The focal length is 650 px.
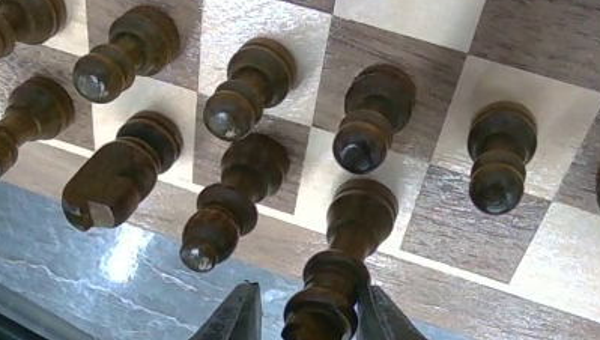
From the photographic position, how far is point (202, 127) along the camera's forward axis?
0.569ft

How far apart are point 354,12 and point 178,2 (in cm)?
4.2

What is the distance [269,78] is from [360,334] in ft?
0.196

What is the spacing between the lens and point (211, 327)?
0.373ft

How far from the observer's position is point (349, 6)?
0.143m

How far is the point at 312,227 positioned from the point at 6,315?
7.80 inches

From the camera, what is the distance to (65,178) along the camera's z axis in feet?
0.657

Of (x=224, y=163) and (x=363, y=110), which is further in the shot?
(x=224, y=163)

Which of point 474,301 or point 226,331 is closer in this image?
point 226,331

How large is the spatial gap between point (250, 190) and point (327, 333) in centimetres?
4.4

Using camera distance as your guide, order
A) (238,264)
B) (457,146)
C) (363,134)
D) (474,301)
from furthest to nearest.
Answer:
(238,264) > (474,301) > (457,146) > (363,134)

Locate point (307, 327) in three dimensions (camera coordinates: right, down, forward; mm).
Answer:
(2, 32, 129)

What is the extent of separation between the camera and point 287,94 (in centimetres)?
15.2

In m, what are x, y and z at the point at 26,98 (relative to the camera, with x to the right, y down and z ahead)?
(-0.073, -0.019, 0.175)

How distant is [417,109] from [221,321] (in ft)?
0.224

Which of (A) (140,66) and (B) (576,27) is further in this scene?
(A) (140,66)

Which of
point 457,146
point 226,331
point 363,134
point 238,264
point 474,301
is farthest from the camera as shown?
point 238,264

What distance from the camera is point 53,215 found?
25.0cm

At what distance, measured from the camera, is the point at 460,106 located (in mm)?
148

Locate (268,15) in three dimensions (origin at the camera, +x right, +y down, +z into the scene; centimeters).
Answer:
(-0.7, -3.5, 15.0)

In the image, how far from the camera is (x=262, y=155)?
16.4 cm

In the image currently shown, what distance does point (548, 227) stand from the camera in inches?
6.25

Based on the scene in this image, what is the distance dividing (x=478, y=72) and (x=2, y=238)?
21.0 centimetres
